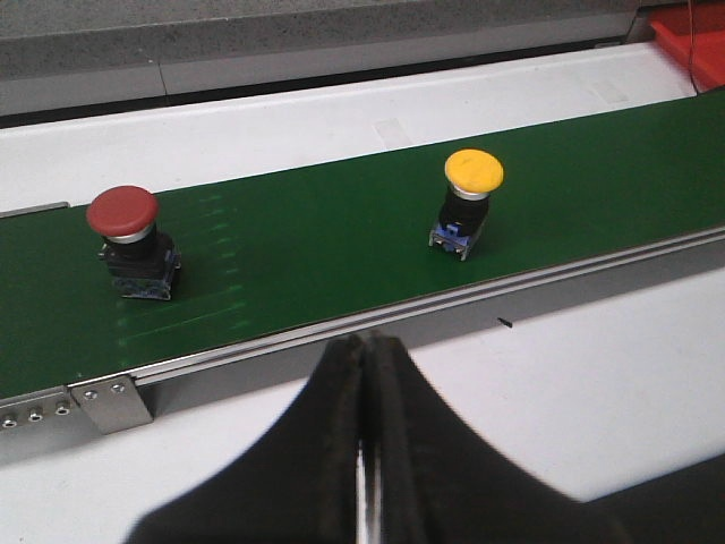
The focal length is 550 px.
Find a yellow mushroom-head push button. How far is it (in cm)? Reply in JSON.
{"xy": [474, 172], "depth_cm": 35.1}
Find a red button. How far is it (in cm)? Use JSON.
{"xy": [127, 209], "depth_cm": 31.9}
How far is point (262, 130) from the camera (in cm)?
58.9
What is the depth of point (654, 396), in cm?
41.6
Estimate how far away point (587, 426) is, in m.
0.40
